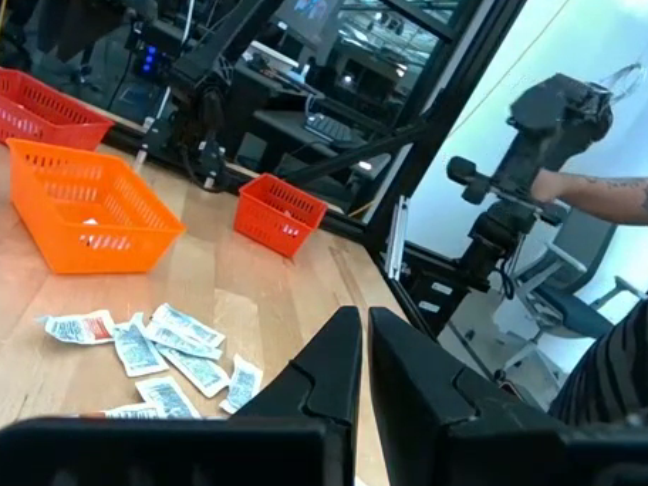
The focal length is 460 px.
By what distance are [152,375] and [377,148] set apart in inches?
22.01

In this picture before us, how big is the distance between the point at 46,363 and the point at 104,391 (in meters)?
0.042

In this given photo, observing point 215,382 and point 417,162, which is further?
point 417,162

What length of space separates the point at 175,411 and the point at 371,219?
22.12 inches

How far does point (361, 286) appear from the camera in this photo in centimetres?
68.5

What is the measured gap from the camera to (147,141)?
2.391 feet

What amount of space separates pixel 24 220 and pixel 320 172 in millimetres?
495

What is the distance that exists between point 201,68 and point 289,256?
0.983 feet

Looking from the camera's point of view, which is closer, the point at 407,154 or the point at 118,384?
the point at 118,384

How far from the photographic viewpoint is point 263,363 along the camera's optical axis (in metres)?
0.406

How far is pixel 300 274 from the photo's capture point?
61.6cm

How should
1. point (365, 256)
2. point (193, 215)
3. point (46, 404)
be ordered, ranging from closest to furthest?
point (46, 404), point (193, 215), point (365, 256)

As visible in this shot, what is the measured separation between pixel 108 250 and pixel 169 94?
15.45 inches

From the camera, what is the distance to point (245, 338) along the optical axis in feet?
1.400

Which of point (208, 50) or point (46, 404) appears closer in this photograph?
point (46, 404)

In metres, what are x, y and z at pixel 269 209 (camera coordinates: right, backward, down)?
(-0.075, -0.619, -0.045)

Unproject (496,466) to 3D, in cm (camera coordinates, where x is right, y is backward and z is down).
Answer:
(1.7, -4.4, 2.2)

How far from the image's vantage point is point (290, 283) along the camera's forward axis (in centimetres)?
57.9

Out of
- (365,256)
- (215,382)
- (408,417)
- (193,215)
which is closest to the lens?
(408,417)

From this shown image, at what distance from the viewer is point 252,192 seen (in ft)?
2.223

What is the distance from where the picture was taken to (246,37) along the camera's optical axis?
684 mm

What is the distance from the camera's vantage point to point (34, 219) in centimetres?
38.6

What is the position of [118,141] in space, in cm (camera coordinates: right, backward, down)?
(-32.8, -72.0, -16.2)
